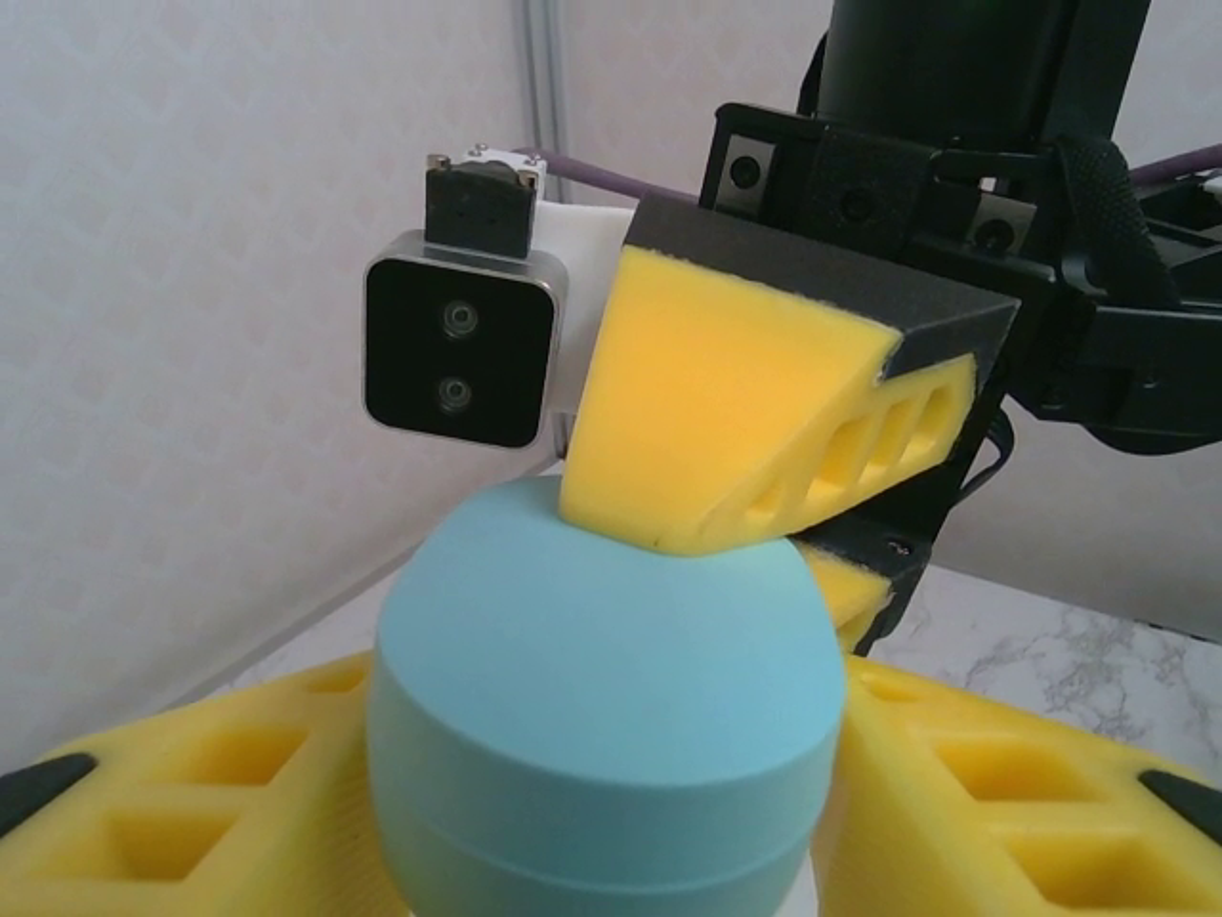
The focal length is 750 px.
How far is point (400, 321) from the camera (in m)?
0.158
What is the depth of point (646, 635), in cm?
6.3
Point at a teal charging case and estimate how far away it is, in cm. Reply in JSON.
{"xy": [604, 717], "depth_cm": 5.5}
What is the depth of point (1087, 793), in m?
0.059
